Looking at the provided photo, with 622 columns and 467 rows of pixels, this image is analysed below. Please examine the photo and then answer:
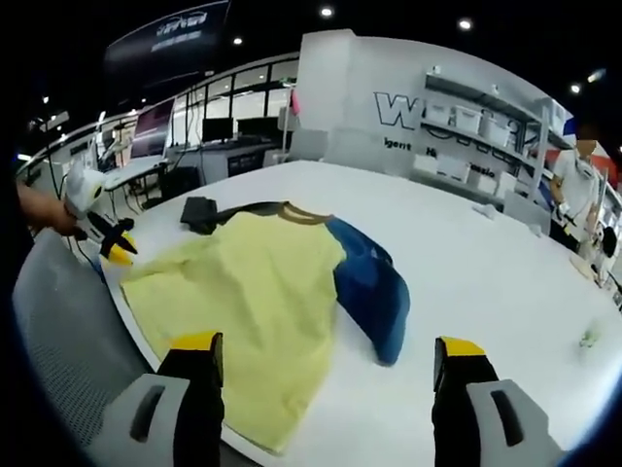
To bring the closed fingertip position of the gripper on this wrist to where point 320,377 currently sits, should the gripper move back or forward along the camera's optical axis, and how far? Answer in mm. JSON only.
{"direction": "forward", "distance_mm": 40}

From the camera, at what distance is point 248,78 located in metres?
3.046

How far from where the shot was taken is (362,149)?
155.0 centimetres

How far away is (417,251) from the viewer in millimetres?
390

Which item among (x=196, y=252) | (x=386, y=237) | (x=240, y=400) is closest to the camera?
(x=240, y=400)

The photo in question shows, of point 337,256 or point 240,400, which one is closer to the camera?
point 240,400

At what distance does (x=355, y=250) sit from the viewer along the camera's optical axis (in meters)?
0.349

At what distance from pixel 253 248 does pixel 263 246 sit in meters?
0.020

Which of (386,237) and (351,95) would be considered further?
(351,95)

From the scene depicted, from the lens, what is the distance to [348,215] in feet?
1.678

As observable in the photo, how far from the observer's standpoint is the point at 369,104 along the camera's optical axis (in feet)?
7.348

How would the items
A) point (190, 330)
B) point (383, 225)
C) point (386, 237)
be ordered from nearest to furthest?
1. point (190, 330)
2. point (386, 237)
3. point (383, 225)

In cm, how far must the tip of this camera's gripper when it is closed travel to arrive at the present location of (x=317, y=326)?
9.4

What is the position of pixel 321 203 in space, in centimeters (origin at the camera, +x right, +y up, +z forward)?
(-0.5, 11.0, 56.3)

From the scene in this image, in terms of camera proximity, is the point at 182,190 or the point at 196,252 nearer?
the point at 196,252

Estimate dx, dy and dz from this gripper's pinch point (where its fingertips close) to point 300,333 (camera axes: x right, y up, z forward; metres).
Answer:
(-0.035, -0.042, 0.080)

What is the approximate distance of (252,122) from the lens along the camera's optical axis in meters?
3.200

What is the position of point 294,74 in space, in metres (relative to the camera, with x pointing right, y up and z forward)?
(-0.505, 3.055, 2.758)

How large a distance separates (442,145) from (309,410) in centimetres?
288.1

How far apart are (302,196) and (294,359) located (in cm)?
50.5

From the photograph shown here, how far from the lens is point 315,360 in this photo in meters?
0.182

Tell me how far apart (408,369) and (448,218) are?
0.571 meters

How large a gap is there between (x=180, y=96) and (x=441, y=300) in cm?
722.1

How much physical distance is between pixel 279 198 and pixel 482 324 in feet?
1.861

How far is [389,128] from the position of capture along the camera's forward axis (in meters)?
2.314

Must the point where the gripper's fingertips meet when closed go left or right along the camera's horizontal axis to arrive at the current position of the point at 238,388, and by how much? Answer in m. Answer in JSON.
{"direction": "left", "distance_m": 0.090}

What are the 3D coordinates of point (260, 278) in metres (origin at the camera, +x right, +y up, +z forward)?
(-0.087, -0.049, 0.277)
